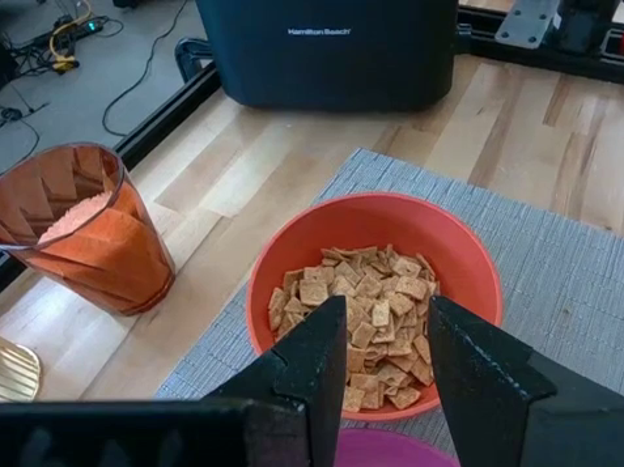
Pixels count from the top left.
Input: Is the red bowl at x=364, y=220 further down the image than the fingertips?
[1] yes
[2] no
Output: 2
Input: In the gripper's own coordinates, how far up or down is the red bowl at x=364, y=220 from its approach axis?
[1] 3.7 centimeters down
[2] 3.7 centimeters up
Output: 1
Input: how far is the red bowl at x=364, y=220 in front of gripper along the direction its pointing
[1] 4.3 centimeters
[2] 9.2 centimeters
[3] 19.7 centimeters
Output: 3
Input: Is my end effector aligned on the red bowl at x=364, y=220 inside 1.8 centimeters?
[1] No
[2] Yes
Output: 1
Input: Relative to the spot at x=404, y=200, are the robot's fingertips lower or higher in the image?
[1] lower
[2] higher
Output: 1
